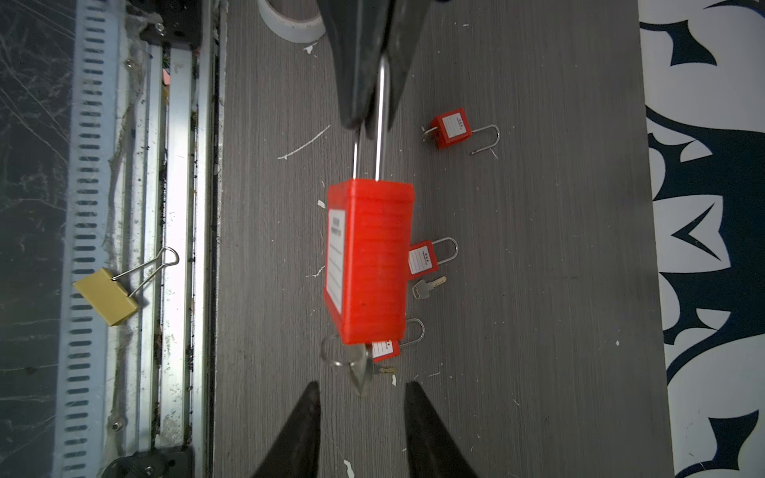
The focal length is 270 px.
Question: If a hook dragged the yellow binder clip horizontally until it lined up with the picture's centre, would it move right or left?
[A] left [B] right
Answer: B

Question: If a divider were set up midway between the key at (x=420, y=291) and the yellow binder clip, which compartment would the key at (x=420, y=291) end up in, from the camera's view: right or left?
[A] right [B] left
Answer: A

